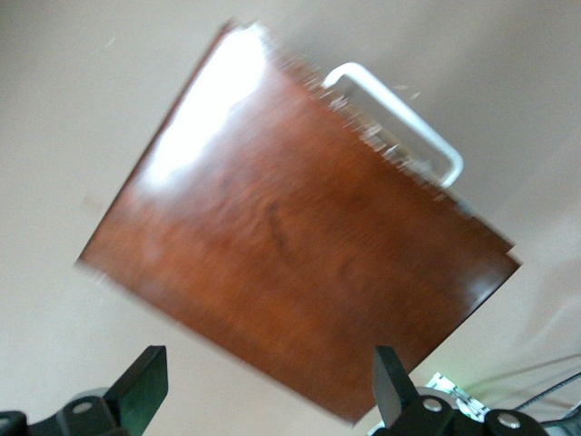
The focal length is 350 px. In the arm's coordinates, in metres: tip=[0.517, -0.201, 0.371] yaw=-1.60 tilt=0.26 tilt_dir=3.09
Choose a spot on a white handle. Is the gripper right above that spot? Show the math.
White handle: pixel (358, 73)
Going straight down, the gripper lands at: (282, 228)
Gap right in the picture ≈ 0.079 m
Gap up in the picture ≈ 0.134 m
Picture right, in the arm's axes = (cos(yaw), sin(yaw)) = (cos(-1.60), sin(-1.60)) = (-0.029, -1.000)
Picture up, in the arm's axes = (-sin(yaw), cos(yaw)) = (1.000, -0.029)
Move = gap right × picture right + gap up × picture up = 0.079 × (-0.029, -1.000) + 0.134 × (1.000, -0.029) = (0.132, -0.083) m
Target = tip + move = (0.517, -0.201) + (0.132, -0.083) = (0.649, -0.284) m
Distance to move = √(0.132² + (-0.083)²) = 0.156 m
Lined up (within 0.02 m)? 0.156 ≥ 0.02, so no
